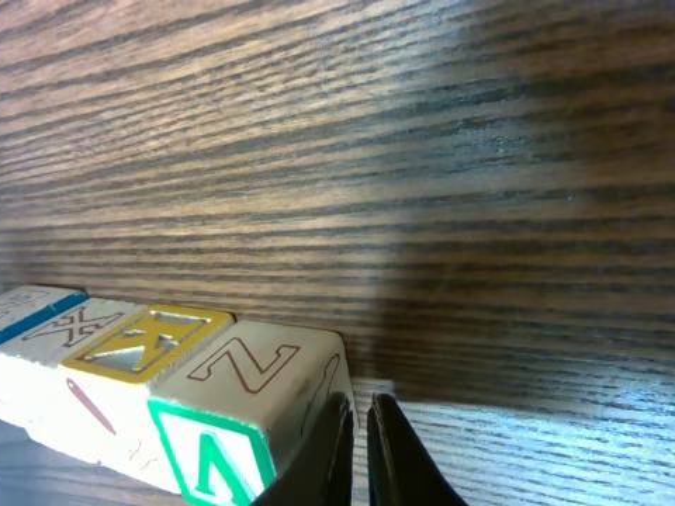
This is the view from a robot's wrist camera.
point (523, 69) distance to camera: 6.5 cm
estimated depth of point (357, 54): 7.6 cm
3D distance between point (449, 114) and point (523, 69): 1.3 cm
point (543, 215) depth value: 7.2 cm
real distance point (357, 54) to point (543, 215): 4.1 cm
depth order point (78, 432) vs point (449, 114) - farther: point (78, 432)
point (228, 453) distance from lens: 8.5 cm
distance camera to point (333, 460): 6.7 cm
